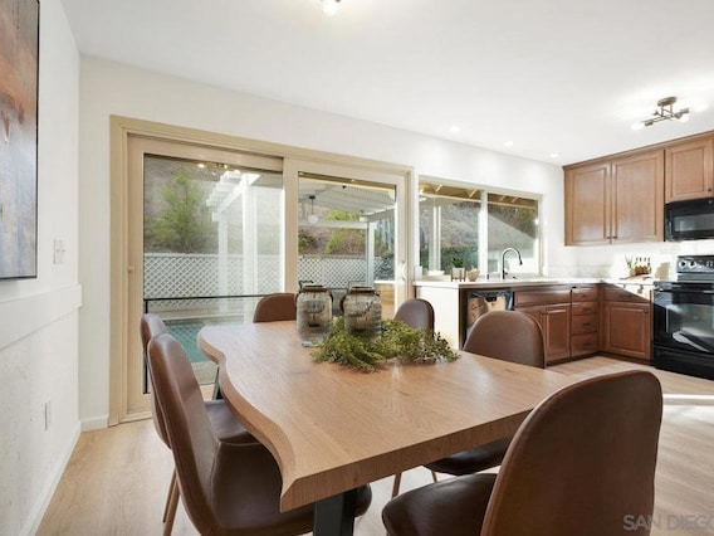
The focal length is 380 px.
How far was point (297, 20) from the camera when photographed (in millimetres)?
2115

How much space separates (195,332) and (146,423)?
2.20 ft

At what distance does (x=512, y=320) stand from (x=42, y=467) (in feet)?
6.78

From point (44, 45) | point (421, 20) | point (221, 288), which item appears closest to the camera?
point (44, 45)

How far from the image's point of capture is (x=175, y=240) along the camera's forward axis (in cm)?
287

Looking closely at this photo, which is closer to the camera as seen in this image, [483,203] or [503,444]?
[503,444]

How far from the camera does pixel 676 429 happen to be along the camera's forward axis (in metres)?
2.36

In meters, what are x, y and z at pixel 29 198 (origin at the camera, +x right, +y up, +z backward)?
(-1.22, 0.26, -1.48)

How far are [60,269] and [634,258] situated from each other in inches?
213

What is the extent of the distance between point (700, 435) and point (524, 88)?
2574 millimetres

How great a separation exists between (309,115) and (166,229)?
1.47m

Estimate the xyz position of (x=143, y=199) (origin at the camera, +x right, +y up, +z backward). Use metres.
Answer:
(-1.49, 0.48, -2.75)

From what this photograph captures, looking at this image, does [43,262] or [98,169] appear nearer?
[43,262]

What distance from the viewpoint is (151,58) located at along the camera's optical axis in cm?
252

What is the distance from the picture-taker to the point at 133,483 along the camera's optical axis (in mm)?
1881

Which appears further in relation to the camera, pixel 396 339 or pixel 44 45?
pixel 44 45

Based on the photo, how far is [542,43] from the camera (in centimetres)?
225

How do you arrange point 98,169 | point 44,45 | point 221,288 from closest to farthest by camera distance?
point 44,45 → point 98,169 → point 221,288

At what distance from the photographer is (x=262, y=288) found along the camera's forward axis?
3.17 metres

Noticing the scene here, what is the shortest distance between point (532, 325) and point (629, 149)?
154 inches

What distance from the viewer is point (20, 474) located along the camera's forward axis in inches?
56.1

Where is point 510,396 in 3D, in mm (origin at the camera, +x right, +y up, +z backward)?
(366, -306, -897)

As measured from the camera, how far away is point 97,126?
2527mm
